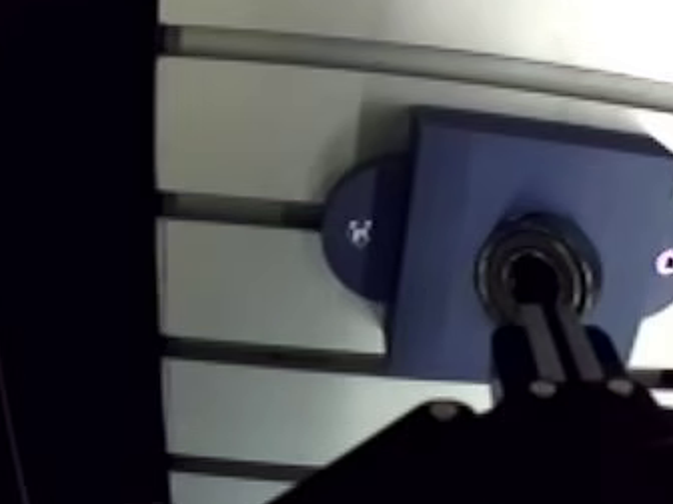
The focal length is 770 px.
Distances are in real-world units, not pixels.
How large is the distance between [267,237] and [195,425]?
0.077 meters

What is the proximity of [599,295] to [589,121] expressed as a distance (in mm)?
53

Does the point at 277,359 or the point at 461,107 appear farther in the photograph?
the point at 277,359

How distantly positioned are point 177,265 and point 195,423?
61mm

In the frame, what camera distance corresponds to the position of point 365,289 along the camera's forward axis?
0.227 meters

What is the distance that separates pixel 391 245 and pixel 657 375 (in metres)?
0.116

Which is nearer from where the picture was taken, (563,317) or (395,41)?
(563,317)

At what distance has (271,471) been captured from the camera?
275mm

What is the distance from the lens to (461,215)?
203 mm

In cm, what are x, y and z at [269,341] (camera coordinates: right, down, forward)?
(-2.2, 2.9, 24.8)

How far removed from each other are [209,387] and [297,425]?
33mm

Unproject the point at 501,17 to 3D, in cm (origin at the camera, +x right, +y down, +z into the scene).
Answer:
(4.5, -6.6, 20.5)

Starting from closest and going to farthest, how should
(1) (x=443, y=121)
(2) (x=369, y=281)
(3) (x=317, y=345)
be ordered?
(1) (x=443, y=121) < (2) (x=369, y=281) < (3) (x=317, y=345)

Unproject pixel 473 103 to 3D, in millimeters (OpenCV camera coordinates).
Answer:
(39, -43, 216)

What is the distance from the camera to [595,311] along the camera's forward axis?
0.215 meters

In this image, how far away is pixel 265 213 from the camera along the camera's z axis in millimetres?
237

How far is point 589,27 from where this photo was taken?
205 millimetres

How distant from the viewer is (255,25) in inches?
8.17

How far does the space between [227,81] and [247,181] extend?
1.20 inches

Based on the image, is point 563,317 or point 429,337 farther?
point 429,337

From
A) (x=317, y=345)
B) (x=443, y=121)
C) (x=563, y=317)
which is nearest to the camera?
(x=563, y=317)

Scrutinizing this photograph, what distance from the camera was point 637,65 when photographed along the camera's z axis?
20.9 cm

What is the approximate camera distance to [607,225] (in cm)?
20.4
